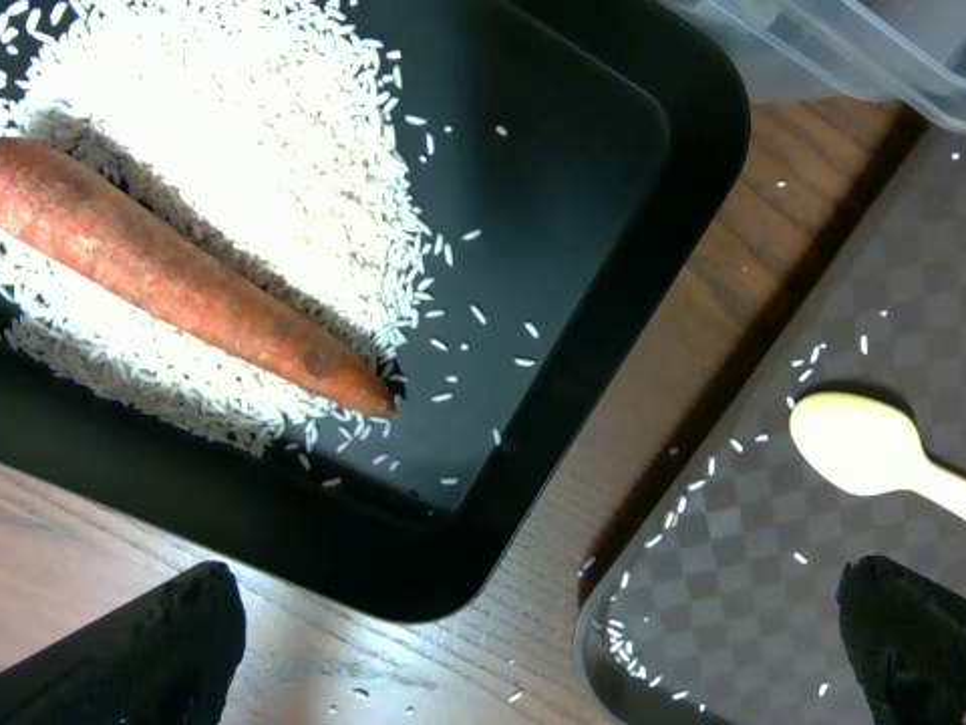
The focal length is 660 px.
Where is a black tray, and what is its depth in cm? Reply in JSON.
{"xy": [592, 192], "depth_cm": 20.5}
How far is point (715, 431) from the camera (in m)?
0.232
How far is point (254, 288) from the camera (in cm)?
19.4
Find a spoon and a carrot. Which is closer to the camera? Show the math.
Spoon: at (856, 436), depth ≈ 23.6 cm
Carrot: at (41, 194), depth ≈ 16.8 cm
Depths: 16.8 < 23.6
Closer to the camera: carrot
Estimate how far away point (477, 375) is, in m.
0.220
